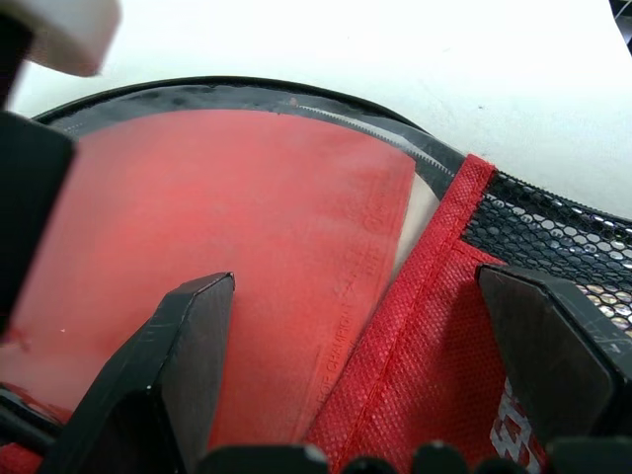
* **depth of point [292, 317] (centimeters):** 10
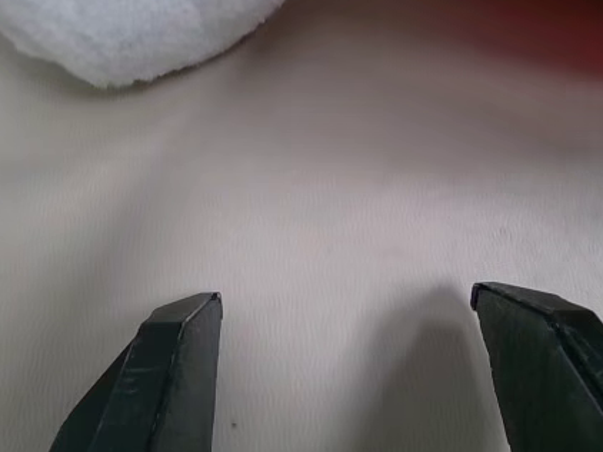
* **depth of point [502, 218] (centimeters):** 12
